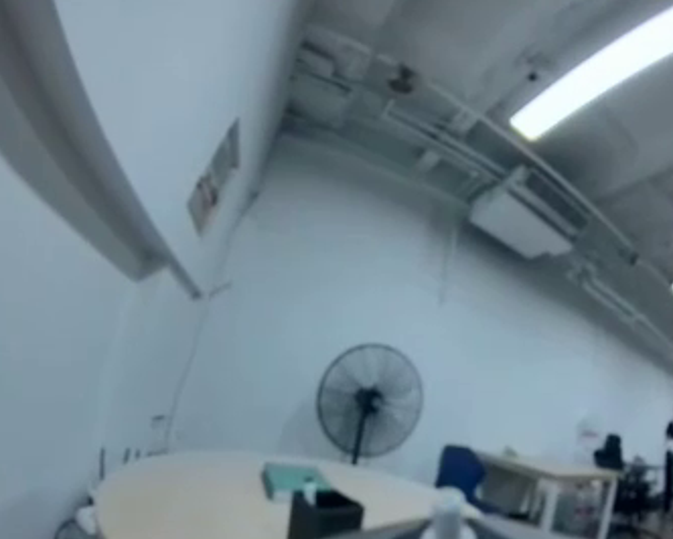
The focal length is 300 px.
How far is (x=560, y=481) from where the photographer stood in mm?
1258

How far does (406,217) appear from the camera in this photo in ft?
9.087

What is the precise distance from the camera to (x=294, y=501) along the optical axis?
40.2 cm

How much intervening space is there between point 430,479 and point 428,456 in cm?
20.1

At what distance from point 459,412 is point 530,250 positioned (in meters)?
1.786

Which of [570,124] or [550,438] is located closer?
[570,124]

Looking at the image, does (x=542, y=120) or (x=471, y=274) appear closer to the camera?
(x=542, y=120)

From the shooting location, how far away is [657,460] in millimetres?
2565

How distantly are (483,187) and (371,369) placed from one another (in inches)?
76.76

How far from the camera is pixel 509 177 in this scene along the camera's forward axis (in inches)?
90.93

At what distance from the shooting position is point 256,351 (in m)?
2.134

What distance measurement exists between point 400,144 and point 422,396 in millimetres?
2242

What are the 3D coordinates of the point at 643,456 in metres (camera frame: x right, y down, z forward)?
(4.727, 2.720, 2.521)

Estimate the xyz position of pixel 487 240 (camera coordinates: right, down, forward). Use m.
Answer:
(1.487, -0.367, 2.925)

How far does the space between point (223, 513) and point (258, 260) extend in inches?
76.75

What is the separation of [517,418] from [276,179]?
3051 mm

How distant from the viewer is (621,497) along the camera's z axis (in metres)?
1.465

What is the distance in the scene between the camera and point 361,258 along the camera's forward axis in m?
2.550

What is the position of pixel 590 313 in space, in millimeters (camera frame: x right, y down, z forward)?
(3238, 372, 3054)

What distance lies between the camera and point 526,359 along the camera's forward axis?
2575 mm

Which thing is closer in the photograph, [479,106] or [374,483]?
[374,483]
